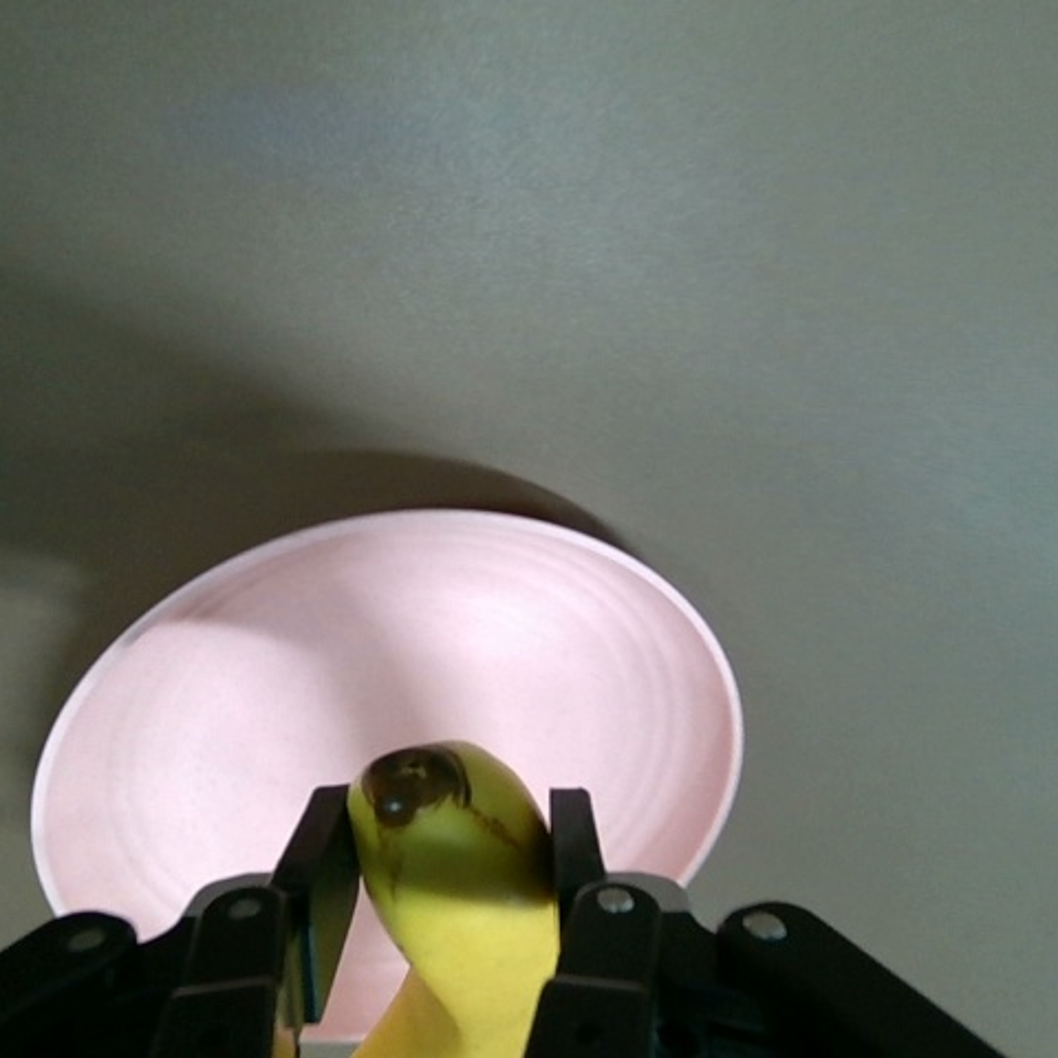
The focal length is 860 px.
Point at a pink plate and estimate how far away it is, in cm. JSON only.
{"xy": [353, 640], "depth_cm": 22.4}
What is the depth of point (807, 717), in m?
0.286
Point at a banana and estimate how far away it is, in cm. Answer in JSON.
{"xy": [450, 832], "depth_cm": 13.7}
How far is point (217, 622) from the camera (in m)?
0.210
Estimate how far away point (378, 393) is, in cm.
20.3
